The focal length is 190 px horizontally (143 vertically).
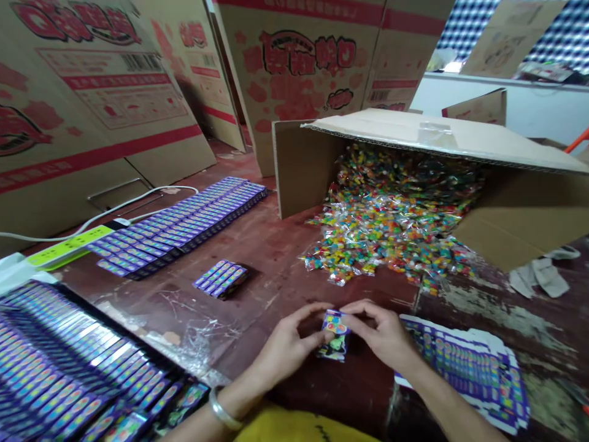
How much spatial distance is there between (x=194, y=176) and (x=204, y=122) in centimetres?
55.8

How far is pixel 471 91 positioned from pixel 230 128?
8.057ft

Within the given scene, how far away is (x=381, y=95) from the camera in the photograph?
0.693 metres

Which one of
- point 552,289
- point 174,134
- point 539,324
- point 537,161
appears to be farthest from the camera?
point 174,134

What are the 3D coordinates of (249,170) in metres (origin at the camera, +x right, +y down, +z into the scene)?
(-0.183, -0.291, 0.876)

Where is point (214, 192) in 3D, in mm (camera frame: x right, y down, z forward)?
(-252, -124, 686)

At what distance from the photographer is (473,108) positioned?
1622mm

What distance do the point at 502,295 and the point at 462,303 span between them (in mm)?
119

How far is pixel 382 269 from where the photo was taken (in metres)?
0.456

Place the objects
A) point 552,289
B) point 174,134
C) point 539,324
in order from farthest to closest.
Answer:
point 174,134
point 552,289
point 539,324

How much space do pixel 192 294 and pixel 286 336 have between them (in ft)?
0.892

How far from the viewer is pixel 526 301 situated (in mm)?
369

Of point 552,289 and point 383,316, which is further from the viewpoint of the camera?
point 552,289

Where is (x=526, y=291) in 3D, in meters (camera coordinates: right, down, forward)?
(0.564, 0.231, 0.383)

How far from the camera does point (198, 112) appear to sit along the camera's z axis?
1099 mm

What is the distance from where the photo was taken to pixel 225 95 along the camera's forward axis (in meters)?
0.799

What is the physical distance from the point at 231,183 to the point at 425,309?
2.456 ft

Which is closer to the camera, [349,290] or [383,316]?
[383,316]

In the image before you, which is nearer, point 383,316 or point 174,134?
point 383,316

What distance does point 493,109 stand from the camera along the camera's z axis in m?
1.441

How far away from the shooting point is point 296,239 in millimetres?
566

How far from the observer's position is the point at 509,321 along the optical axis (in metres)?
0.346

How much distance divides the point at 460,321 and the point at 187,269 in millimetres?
631
